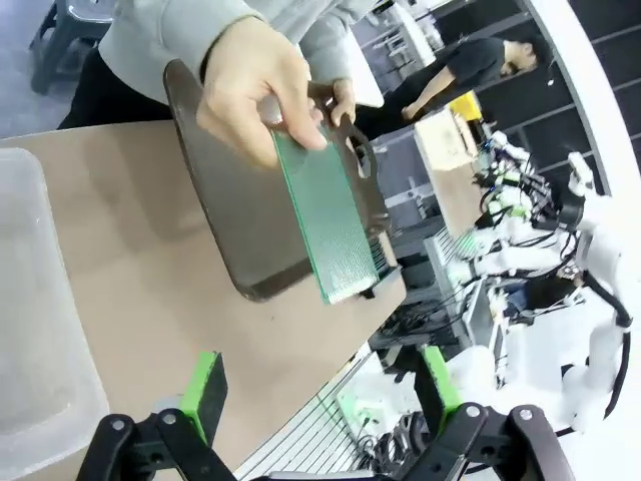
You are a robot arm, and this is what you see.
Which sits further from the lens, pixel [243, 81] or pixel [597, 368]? pixel [597, 368]
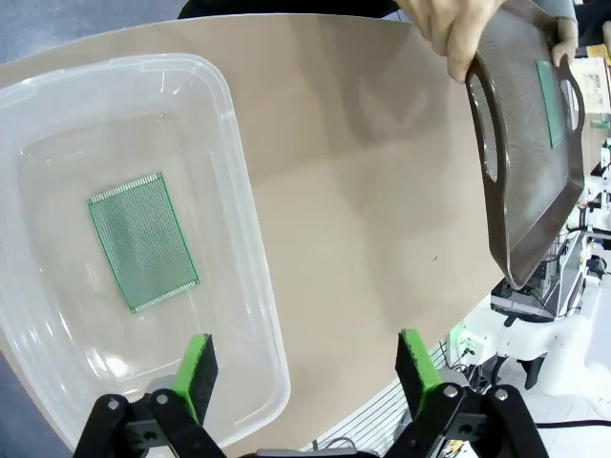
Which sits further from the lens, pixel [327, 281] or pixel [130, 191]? pixel [327, 281]
